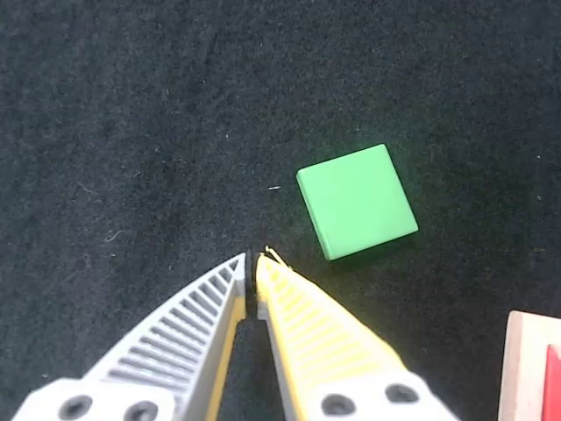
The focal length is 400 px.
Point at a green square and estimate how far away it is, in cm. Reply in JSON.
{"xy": [357, 202], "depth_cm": 14.5}
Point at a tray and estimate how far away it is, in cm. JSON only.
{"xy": [526, 369], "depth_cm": 14.1}
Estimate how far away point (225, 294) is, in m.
0.113
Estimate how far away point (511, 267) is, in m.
0.153
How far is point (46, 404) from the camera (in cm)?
7.0
